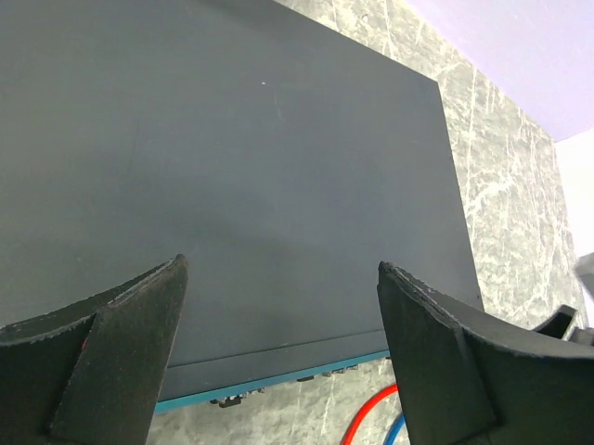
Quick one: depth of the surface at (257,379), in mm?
212
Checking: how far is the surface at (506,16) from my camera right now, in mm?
543
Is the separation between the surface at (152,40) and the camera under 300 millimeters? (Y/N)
Y
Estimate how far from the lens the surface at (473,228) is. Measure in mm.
493
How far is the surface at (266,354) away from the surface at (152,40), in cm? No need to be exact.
21
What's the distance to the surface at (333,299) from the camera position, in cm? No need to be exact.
26
